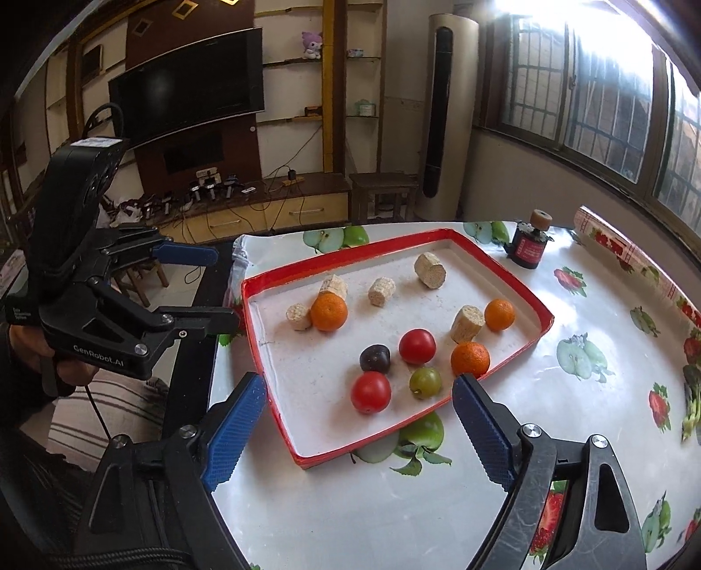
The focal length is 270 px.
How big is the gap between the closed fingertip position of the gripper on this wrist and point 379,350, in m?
0.095

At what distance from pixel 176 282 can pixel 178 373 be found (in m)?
1.697

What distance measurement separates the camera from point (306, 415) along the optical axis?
0.201 m

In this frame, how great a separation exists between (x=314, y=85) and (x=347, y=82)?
0.236 meters

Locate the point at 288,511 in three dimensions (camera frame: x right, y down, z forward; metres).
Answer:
(-0.049, 0.149, 0.144)

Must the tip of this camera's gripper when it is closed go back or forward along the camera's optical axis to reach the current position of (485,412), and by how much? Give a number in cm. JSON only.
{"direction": "back", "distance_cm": 4.6}

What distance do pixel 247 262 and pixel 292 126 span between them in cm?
186.7

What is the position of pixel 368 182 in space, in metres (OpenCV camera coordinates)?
(0.063, -0.702, 1.481)

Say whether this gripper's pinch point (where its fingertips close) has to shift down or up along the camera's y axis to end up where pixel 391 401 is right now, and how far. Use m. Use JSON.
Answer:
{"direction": "down", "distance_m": 0.047}

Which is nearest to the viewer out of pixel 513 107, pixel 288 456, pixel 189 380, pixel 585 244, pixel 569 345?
pixel 288 456

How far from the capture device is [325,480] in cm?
16.5

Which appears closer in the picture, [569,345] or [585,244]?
[569,345]

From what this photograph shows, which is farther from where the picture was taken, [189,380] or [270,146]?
[270,146]

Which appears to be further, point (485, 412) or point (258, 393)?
point (258, 393)

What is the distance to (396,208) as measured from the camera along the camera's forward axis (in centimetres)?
177.6

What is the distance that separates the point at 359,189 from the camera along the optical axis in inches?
57.36

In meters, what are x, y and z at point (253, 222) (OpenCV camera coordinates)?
(-0.699, -0.538, 1.669)

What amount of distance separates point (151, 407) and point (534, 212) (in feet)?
2.389

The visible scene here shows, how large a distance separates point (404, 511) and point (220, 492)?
0.450 ft

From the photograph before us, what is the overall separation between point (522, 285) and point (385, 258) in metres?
0.181

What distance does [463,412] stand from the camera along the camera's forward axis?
0.326 ft

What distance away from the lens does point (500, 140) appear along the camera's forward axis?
1446mm

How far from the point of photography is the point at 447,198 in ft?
6.252

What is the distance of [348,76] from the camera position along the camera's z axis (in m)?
1.438

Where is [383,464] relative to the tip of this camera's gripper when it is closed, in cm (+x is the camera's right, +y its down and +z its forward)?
(1.8, 8.5, 4.6)

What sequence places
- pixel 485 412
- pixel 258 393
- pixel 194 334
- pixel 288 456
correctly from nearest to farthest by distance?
pixel 485 412 < pixel 258 393 < pixel 194 334 < pixel 288 456

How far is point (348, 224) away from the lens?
1857 millimetres
